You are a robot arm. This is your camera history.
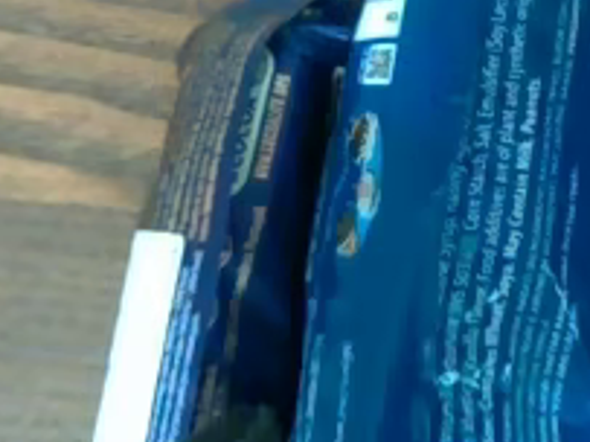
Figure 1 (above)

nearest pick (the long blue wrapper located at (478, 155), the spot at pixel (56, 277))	The long blue wrapper located at (478, 155)
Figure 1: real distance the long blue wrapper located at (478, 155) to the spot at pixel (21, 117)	0.095 m
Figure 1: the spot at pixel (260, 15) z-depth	0.157 m
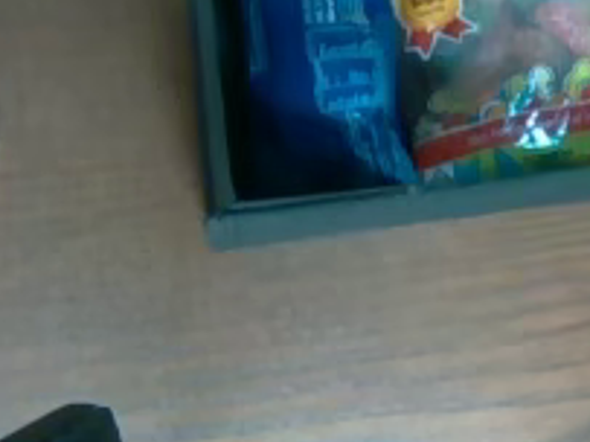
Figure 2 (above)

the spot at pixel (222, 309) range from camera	0.300 m
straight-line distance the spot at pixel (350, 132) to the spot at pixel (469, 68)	0.055 m
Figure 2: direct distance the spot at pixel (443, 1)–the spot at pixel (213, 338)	0.124 m
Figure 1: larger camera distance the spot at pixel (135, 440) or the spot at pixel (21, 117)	The spot at pixel (21, 117)
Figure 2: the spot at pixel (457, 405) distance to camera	0.301 m
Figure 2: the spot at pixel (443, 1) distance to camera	0.294 m
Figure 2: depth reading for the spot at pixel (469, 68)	0.292 m
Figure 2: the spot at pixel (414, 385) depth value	0.301 m
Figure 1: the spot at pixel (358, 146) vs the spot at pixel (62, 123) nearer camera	The spot at pixel (358, 146)
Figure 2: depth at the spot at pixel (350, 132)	0.261 m
